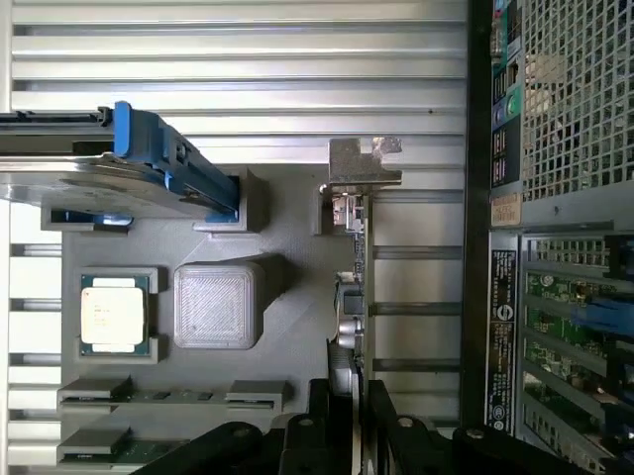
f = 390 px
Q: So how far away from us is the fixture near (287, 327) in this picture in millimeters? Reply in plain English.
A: Approximately 266 mm.
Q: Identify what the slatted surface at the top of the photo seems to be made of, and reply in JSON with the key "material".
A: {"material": "metal"}
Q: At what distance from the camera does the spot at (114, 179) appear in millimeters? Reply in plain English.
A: Approximately 134 mm.
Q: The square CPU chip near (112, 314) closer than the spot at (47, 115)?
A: No
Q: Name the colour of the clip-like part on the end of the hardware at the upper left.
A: Blue
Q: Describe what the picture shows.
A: A black gripper holds an upright circuit card over a grey fixture with a CPU chip and other computer parts, set on a slatted metal surface beside a computer chassis.
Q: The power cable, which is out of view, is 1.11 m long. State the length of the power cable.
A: The power cable is 1.11 m long.
